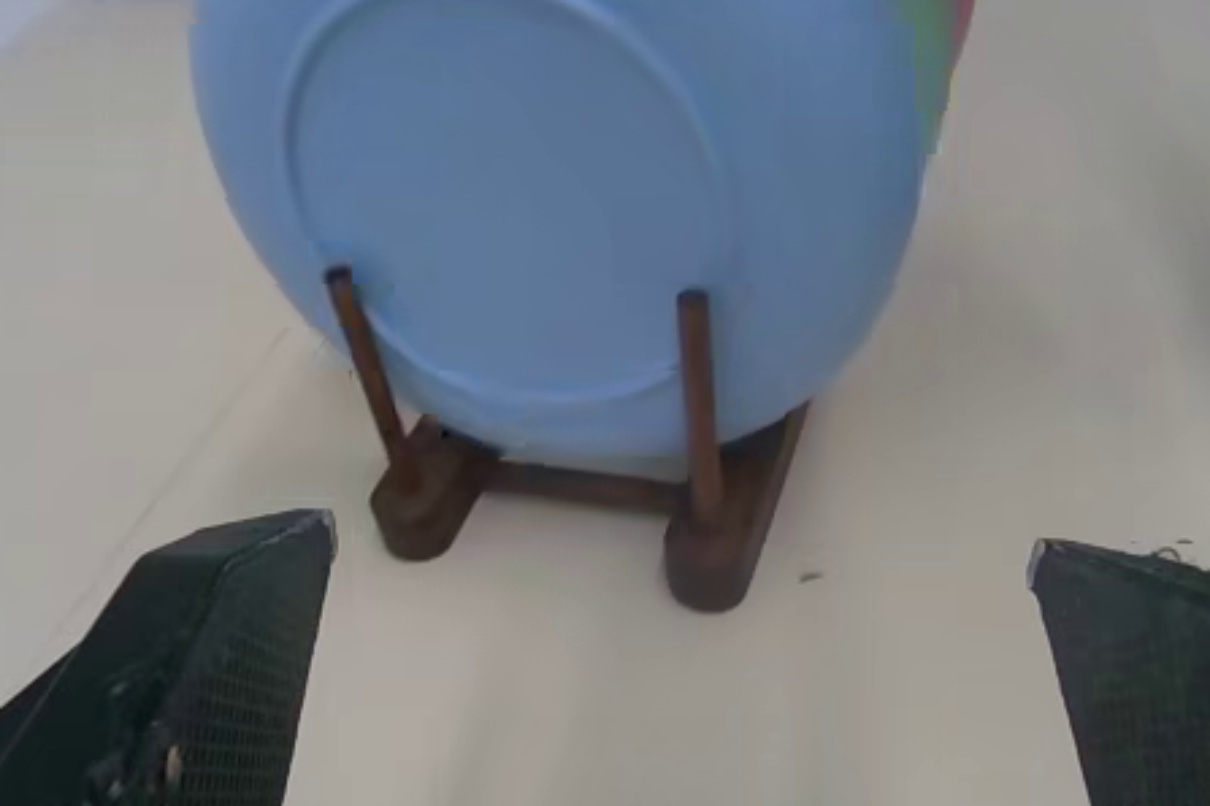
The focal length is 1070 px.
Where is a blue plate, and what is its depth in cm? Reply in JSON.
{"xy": [553, 93], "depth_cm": 20.8}
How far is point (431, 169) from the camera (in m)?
0.227
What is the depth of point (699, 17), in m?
0.194
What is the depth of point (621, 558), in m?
0.305
